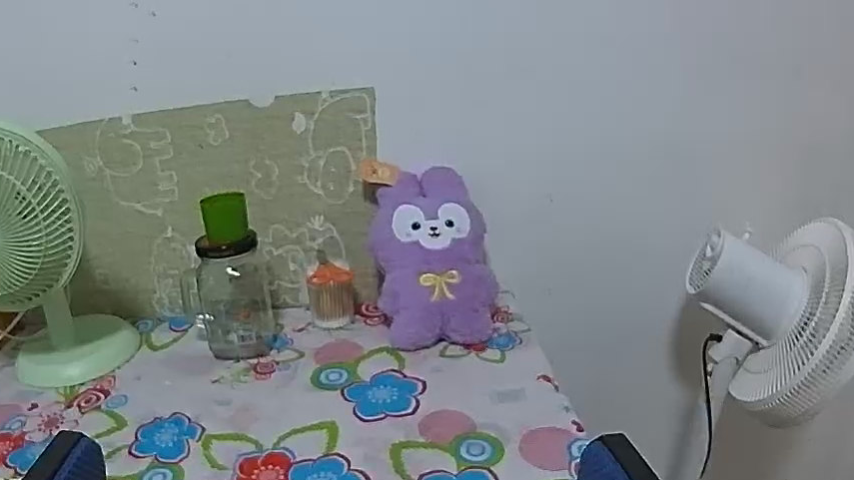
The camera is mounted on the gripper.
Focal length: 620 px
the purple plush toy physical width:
12.2 centimeters.
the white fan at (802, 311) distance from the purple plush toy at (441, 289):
47.9 centimeters.
